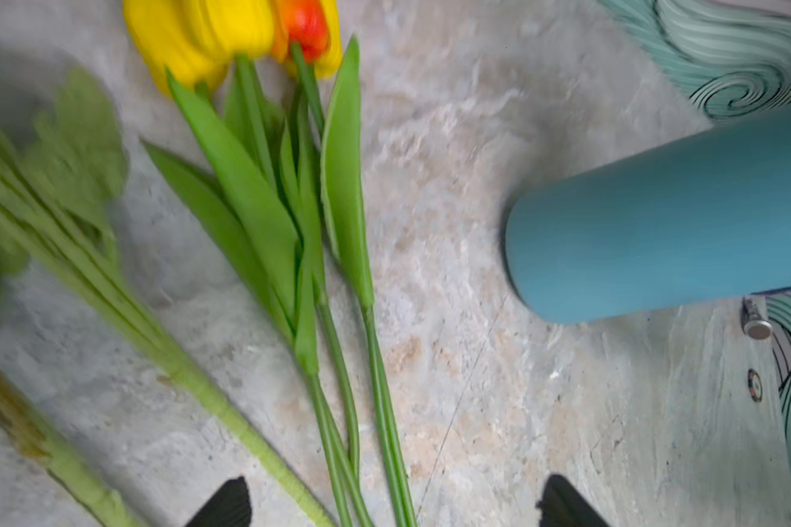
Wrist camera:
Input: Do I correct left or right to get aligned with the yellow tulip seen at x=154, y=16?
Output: left
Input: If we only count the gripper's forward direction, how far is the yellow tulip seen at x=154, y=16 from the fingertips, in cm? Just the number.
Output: 13.4
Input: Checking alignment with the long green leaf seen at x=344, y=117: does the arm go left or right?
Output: left
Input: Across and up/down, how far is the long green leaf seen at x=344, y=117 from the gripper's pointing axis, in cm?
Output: left by 2.4, up by 5.7
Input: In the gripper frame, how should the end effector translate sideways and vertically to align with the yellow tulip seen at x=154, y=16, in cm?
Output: left by 10.1, up by 9.6
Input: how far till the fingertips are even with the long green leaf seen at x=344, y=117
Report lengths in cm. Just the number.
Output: 13.6
